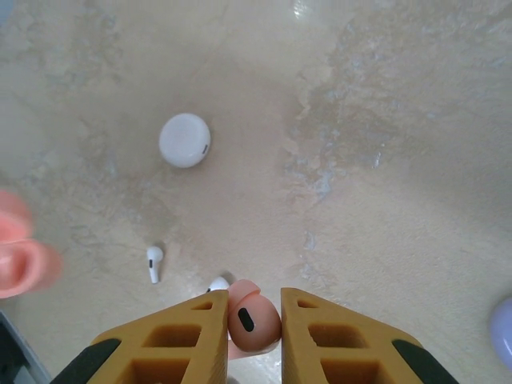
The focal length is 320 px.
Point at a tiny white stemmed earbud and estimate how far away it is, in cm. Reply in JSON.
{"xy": [155, 254], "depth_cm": 28.2}
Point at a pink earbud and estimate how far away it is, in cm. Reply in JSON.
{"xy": [253, 316], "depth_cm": 8.3}
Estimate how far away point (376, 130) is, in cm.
23.4
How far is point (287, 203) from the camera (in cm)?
25.2
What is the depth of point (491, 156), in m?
0.203
